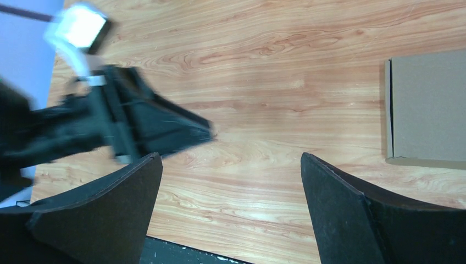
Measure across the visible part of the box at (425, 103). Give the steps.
True size ≈ 14.2 cm
Edges: (425, 54), (425, 166)
Size in the image = 166 - 54 = 112 px
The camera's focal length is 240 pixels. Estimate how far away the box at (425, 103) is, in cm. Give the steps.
Distance from the camera = focal length × true size / size in the image = 240 × 14.2 / 112 = 30.4 cm
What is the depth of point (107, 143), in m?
0.245
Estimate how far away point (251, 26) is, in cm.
44.0
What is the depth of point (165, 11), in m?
0.546
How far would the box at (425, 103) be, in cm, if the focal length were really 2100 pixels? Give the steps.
Distance from the camera = focal length × true size / size in the image = 2100 × 14.2 / 112 = 266.2 cm
